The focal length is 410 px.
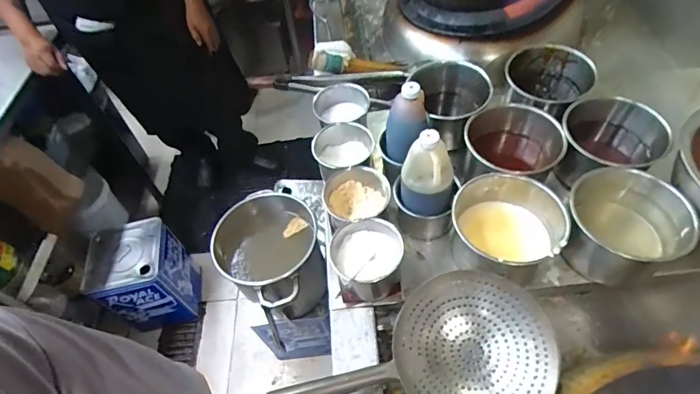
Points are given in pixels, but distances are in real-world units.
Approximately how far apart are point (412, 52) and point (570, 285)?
74.4 cm

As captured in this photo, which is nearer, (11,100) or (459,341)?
(459,341)

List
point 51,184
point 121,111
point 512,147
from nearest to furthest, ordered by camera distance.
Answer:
point 512,147 → point 51,184 → point 121,111

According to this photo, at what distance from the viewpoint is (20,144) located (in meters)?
1.165

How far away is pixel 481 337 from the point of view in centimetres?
71.0

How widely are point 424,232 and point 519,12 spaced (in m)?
0.657

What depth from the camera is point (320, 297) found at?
1150 millimetres

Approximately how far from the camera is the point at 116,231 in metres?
1.395

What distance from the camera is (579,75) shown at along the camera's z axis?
0.871m

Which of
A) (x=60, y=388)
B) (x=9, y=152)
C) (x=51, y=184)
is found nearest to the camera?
(x=60, y=388)

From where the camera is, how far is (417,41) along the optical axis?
1.146m

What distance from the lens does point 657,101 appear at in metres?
1.032

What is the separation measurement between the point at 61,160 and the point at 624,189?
1550 millimetres

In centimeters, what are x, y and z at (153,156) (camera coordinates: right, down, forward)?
(-106.6, -22.0, 223.2)

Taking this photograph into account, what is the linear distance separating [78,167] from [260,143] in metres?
0.887

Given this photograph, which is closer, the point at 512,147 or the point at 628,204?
the point at 628,204

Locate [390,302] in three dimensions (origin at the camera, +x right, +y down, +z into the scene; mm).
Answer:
(73, 190, 737)

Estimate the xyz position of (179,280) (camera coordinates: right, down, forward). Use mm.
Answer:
(-630, 307, 1513)

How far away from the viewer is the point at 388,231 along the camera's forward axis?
750 millimetres

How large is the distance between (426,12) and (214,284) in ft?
4.279

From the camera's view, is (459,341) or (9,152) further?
(9,152)

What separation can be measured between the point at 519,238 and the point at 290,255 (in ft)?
2.112

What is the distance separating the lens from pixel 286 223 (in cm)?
118.7
